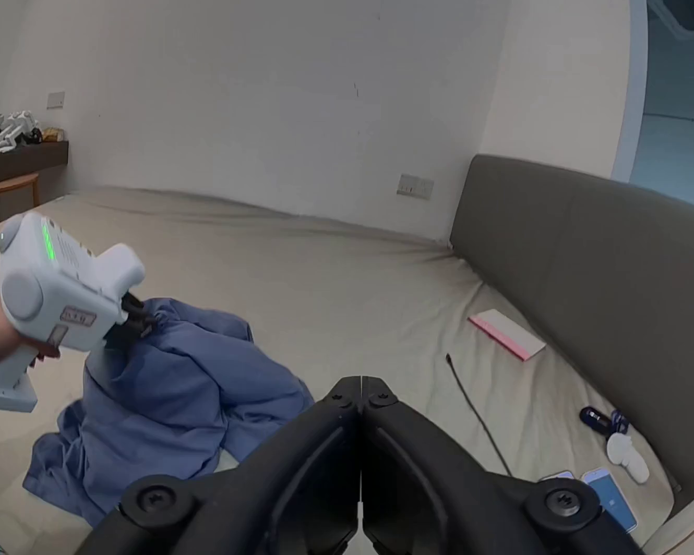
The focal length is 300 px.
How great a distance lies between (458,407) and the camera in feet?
1.594

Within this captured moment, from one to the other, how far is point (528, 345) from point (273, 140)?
130.0cm

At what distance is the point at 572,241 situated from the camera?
2.241 feet

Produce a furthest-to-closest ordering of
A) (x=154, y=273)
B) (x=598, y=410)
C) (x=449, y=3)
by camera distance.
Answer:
1. (x=449, y=3)
2. (x=154, y=273)
3. (x=598, y=410)

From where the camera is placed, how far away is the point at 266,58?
1.072 meters

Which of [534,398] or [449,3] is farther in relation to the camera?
[449,3]

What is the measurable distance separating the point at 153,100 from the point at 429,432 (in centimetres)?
168.0

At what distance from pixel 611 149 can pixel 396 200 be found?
999 millimetres

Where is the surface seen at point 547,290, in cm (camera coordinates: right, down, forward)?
(61.2, 5.1, 77.0)

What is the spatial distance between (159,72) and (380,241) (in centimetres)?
139.1

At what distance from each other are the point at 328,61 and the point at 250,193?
72.9 cm

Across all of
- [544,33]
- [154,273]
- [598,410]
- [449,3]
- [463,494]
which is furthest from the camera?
[449,3]

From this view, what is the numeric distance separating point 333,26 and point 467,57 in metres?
0.676

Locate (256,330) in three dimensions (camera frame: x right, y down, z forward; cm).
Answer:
(-18.4, 10.9, 58.3)

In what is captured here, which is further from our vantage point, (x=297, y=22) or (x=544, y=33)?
(x=297, y=22)

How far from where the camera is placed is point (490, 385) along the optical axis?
55.1 centimetres

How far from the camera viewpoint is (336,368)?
53.5cm

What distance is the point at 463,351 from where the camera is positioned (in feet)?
2.137

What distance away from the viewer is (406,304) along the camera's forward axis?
80.9 centimetres

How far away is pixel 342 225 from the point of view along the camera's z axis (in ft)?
4.529

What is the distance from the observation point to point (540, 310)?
0.786 metres

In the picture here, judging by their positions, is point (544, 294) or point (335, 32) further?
point (335, 32)

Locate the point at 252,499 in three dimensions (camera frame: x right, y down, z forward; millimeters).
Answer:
(-20, 47, 50)
